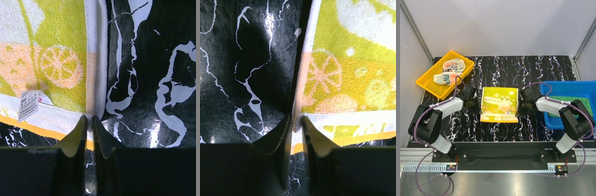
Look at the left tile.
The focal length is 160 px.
How far do I shift left or right to line up with the little white label seen at <29, 105>? (in inches)
Answer:
2.1 left
